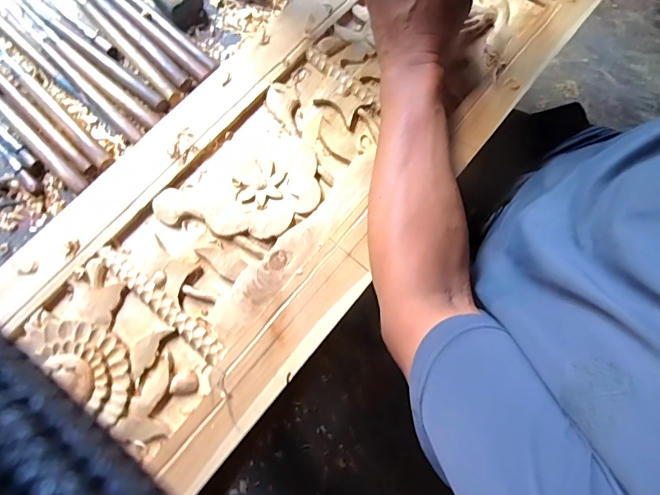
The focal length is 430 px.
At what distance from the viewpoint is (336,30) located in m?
0.455

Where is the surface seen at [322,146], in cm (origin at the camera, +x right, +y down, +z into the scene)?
(-0.8, -10.1, 42.7)

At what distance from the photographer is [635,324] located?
19.8 cm

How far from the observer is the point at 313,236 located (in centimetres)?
39.8

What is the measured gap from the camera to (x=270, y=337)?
1.229 ft

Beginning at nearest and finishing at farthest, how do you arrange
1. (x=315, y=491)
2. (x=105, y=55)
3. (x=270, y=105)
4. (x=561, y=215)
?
(x=561, y=215) < (x=270, y=105) < (x=105, y=55) < (x=315, y=491)

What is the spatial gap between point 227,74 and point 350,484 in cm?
76.1

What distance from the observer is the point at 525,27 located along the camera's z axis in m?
0.477

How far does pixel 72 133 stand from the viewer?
44.2 centimetres

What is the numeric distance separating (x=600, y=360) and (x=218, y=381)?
11.06 inches

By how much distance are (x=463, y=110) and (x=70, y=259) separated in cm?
40.0

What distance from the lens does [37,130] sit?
0.448 meters

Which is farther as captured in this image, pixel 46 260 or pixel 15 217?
pixel 15 217

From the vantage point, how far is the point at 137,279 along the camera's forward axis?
37.8 cm

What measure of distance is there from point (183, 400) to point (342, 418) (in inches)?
22.74

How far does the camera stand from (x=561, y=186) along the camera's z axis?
36.5cm

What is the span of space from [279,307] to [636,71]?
48.42 inches

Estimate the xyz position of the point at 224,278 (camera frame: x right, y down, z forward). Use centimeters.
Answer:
(-9.6, 2.8, 38.6)

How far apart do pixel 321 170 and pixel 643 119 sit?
3.478ft

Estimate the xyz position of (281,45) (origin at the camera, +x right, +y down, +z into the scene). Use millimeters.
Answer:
(-50, -210, 441)

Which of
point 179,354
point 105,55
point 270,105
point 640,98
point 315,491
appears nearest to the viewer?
point 179,354

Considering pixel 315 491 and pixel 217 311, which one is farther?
pixel 315 491

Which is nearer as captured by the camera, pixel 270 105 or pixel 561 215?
pixel 561 215
